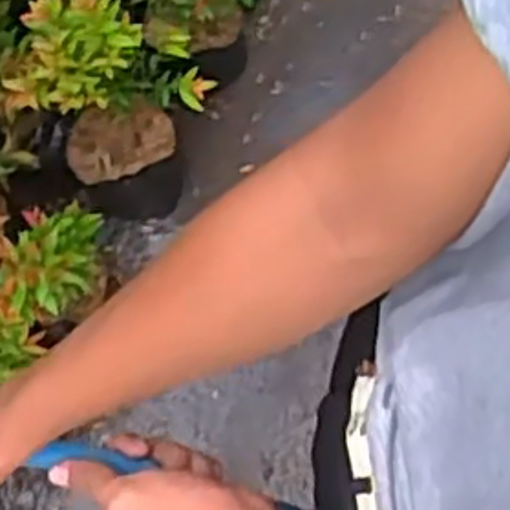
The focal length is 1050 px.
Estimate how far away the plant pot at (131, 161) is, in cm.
152.3
